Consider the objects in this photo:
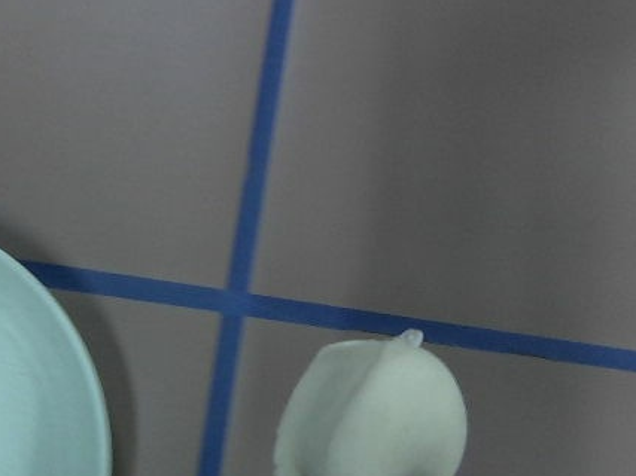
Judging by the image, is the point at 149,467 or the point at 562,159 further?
the point at 562,159

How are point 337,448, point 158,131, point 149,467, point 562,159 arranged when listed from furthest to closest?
point 562,159, point 158,131, point 149,467, point 337,448

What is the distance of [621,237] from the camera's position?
0.33 metres

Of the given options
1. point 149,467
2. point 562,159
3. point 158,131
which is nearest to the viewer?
point 149,467

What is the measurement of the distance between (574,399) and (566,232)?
7.7cm

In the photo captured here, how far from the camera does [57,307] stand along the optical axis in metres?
0.25

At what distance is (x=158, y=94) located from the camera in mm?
298

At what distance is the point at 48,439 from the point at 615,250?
10.33 inches

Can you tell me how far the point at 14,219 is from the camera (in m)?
0.28

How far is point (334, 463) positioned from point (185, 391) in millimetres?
152

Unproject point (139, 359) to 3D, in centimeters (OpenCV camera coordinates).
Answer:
(-7.3, 4.9, 27.7)

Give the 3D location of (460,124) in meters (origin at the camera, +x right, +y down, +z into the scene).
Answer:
(0.066, -0.052, 0.322)

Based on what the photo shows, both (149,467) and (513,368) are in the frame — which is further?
(513,368)

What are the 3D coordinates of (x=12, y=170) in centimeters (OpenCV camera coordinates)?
(-12.5, -2.8, 28.1)

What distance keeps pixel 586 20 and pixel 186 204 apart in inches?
8.39

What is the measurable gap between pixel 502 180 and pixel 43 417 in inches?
8.73

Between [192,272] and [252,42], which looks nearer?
[192,272]

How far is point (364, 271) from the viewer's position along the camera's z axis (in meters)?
0.30

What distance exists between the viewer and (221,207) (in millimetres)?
294

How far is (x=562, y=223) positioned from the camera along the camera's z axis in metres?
0.32

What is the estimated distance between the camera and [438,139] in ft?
1.05

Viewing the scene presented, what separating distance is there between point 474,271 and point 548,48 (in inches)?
4.56

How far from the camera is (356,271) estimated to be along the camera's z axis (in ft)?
0.99
